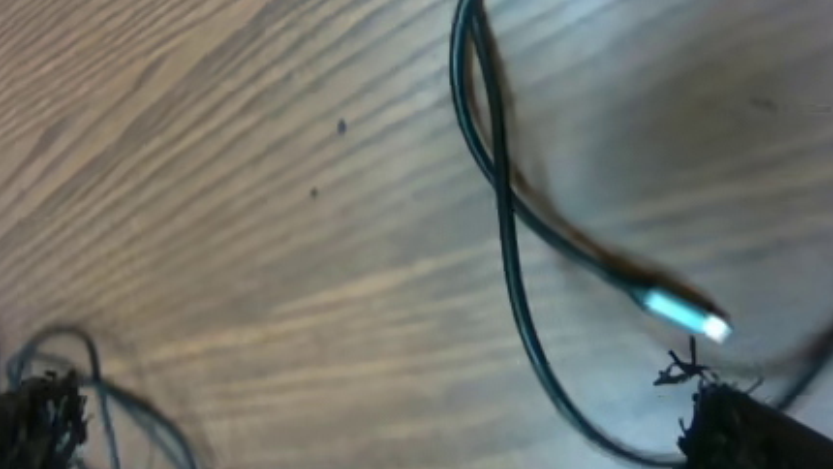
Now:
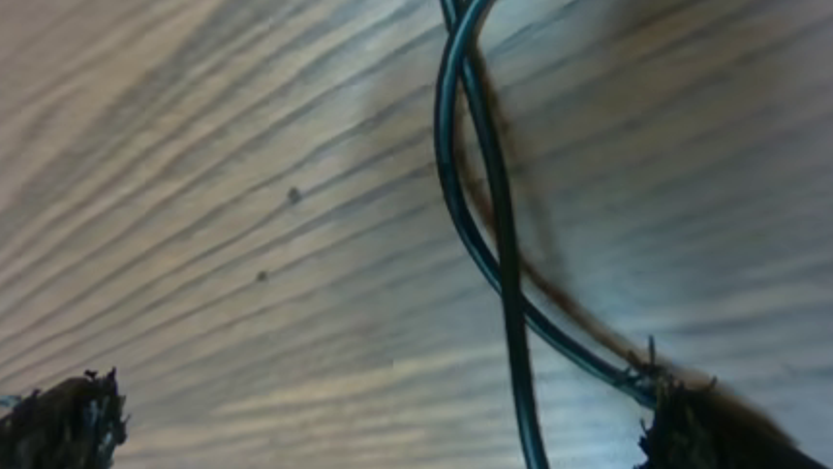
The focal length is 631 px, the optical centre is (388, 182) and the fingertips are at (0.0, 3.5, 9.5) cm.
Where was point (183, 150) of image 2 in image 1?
[258, 92]
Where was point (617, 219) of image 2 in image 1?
[584, 135]
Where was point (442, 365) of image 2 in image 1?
[452, 261]
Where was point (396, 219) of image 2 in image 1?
[420, 142]
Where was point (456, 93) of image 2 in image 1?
[466, 40]
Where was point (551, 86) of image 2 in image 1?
[535, 33]
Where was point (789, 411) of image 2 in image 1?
[719, 289]
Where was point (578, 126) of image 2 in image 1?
[554, 63]
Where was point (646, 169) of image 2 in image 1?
[604, 95]
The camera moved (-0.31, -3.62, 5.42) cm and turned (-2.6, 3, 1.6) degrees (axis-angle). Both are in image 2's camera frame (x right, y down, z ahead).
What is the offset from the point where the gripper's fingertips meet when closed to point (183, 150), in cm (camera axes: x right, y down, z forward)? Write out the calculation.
Same point in image 1: (258, 92)
Lens distortion: small
Without the rotation = (258, 92) rotated by (2.6, -3, -1.6) degrees = (219, 65)
Disparity in y = 65 - 150 = -85 px
Pixels from centre = 65 - 182 = -117 px
Depth = (focal length · move down - pixels from centre · move ahead) / disparity = (631 · (-3.62) - (-117) · 5.42) / (-85) = (-2284.22 - (-634.14)) / (-85) = -1650.08 / (-85) = 19.4 cm
Right of the camera = (x - centre x) · depth / focal length = (183 - 388) · 19.4 / 631 = -6.3 cm
Down from the camera = (y - centre y) · depth / focal length = (150 - 182) · 19.4 / 631 = -1.0 cm
From the fingertips = (right, down, depth) - fingertips = (-6.3, -1.0, 19.4) - (0.0, 3.5, 9.5) = (-6.3, -4.5, 9.9) cm
Would closing now pinch that exact spot? no
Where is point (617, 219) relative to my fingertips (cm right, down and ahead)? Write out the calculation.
Same point in image 1: (584, 135)
Lens distortion: small
Without the rotation = (584, 135) rotated by (2.6, -3, -1.6) degrees = (547, 102)
Disparity in y = 102 - 219 = -117 px
Pixels from centre = 102 - 182 = -80 px
Depth = (focal length · move down - pixels from centre · move ahead) / disparity = (631 · (-3.62) - (-80) · 5.42) / (-117) = (-2284.22 - (-433.6)) / (-117) = -1850.62 / (-117) = 15.8 cm
Right of the camera = (x - centre x) · depth / focal length = (617 - 388) · 15.8 / 631 = 5.7 cm
Down from the camera = (y - centre y) · depth / focal length = (219 - 182) · 15.8 / 631 = 0.9 cm
From the fingertips = (right, down, depth) - fingertips = (5.7, 0.9, 15.8) - (0.0, 3.5, 9.5) = (5.7, -2.6, 6.3) cm
Would closing now pinch that exact spot? no
